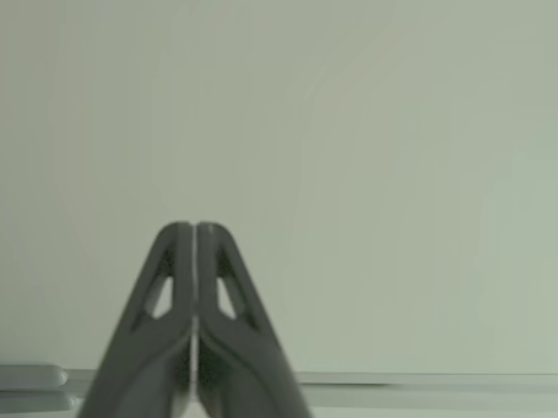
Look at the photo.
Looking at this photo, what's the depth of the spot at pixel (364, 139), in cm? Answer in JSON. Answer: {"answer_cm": 64.8}
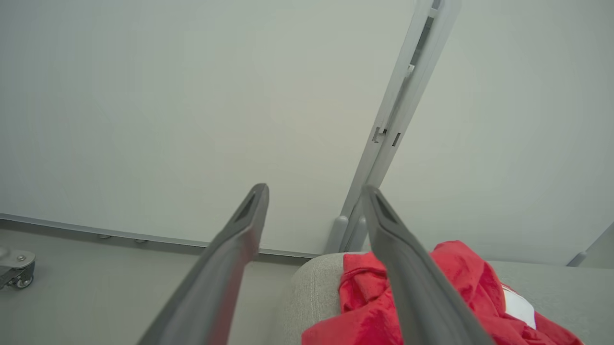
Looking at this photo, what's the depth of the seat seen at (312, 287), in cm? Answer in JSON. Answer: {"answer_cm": 34.1}
